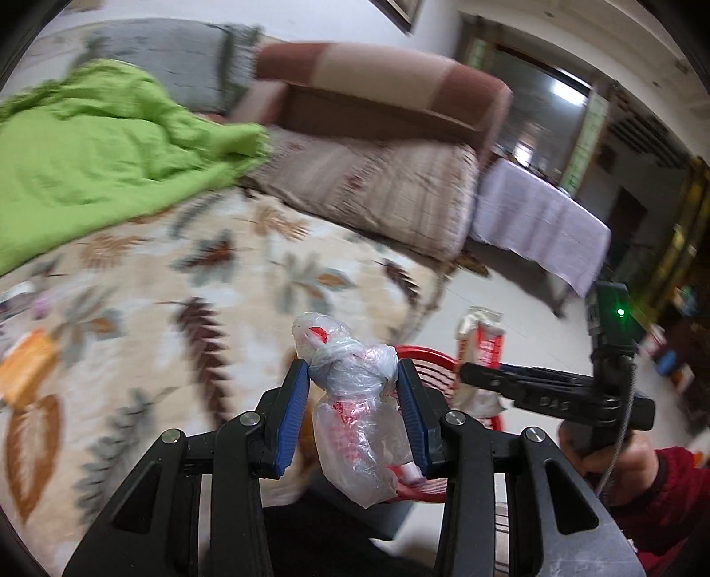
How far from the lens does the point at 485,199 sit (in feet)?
5.180

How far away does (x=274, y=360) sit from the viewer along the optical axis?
0.291 meters

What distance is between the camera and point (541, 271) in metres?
2.215

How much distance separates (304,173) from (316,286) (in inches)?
15.48

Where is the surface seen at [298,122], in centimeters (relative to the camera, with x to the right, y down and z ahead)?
(-19.9, -63.1, 83.8)

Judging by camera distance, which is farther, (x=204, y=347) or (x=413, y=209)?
(x=413, y=209)

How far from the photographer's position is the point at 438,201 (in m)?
0.553

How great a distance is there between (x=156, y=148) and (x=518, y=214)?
1933 mm

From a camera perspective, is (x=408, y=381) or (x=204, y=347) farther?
(x=204, y=347)

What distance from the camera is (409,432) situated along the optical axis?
3.36 inches

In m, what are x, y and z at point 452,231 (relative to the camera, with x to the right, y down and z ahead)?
(0.216, -0.140, 0.555)

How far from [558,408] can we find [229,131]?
78.8 centimetres

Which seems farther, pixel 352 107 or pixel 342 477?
pixel 352 107

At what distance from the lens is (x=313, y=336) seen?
0.126 meters

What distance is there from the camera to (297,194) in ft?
2.074

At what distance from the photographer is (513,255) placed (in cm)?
226.2

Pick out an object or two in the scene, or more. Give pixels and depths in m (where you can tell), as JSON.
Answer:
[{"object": "cloth-covered table", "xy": [532, 218], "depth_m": 1.490}, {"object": "brown headboard", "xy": [377, 84], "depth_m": 0.616}, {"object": "pack", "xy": [481, 350], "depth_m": 0.230}, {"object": "orange box", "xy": [26, 363]}, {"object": "red basket", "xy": [430, 360], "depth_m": 0.363}, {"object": "knotted clear plastic bag", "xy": [355, 399]}]

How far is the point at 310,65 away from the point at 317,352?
99.2cm
